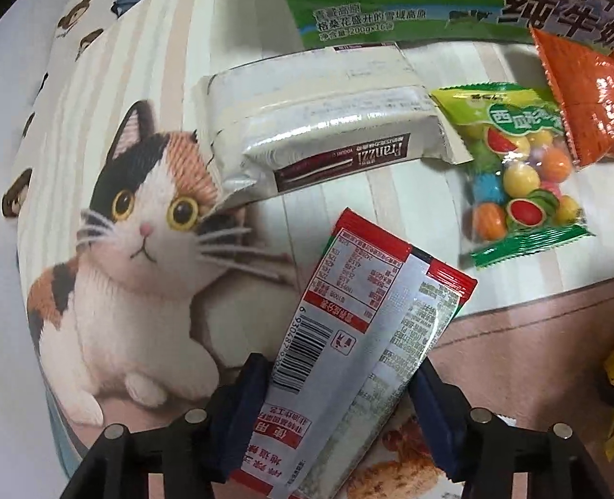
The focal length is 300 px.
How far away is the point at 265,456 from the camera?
3.81 inches

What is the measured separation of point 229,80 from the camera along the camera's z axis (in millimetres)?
101

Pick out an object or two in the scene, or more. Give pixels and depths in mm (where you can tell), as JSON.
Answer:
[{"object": "brown desk", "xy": [526, 329]}, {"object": "flat red-and-silver foil snack sachet", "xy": [362, 363], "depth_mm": 92}, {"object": "cream wafer pack", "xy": [328, 137]}, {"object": "white biscuit packet", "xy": [392, 478]}]

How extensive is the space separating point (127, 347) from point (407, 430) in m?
0.131

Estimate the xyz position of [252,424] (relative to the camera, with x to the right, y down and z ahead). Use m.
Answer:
(-0.019, 0.056, 0.084)

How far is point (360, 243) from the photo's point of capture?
96 millimetres

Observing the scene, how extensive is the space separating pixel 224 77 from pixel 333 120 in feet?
0.165

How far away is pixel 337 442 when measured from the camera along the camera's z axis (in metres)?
0.092

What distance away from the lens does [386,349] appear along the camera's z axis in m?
0.091

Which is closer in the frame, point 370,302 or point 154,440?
point 154,440

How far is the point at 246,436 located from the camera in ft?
0.252

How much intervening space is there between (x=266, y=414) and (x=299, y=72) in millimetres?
128

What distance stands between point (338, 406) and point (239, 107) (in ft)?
0.366

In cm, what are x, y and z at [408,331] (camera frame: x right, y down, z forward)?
(3.3, 2.7, 9.1)

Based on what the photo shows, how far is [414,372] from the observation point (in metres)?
0.090

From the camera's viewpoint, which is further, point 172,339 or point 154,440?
point 172,339

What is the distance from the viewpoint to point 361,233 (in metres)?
0.096
